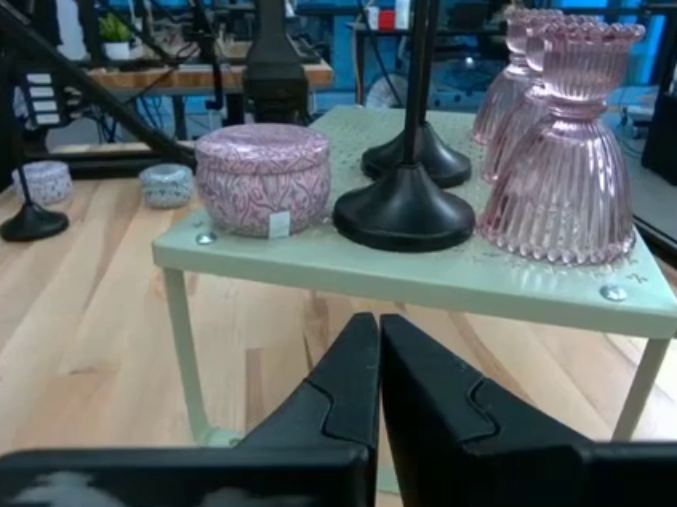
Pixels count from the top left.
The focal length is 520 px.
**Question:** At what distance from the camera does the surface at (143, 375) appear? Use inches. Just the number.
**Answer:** 14.1

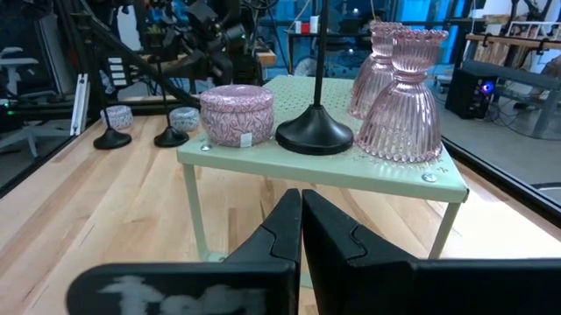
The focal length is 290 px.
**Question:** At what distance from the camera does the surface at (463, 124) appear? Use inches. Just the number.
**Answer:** 116.8

